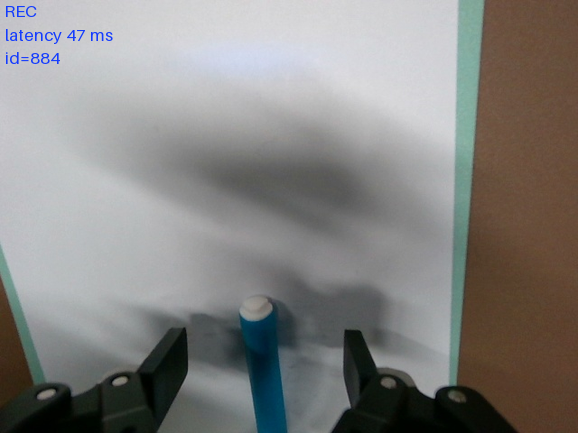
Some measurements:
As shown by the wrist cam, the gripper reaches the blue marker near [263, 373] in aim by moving down.
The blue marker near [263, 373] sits 16.4 centimeters from the camera.
